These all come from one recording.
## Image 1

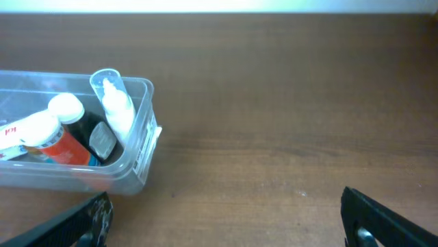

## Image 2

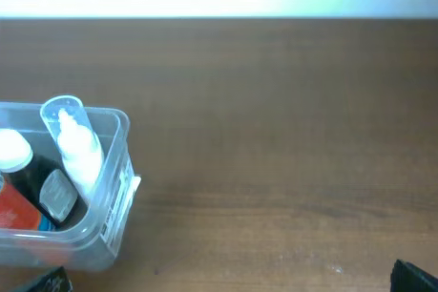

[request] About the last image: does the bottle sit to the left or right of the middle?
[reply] left
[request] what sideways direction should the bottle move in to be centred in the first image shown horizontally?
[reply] right
